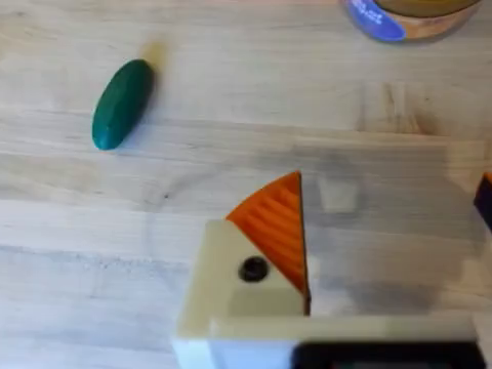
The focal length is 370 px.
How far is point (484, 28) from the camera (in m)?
0.36
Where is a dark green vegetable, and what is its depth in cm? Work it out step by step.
Location: (126, 93)
Edges: (98, 147), (146, 62)
Size in the image = √((146 − 98)² + (147 − 62)²) = 98 px
Real size ≈ 9.4 cm
Distance from the camera = focal length × real size ÷ size in the image = 370 × 9.4 ÷ 98 = 35.5 cm
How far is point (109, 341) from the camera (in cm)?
35.4
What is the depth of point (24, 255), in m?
0.37
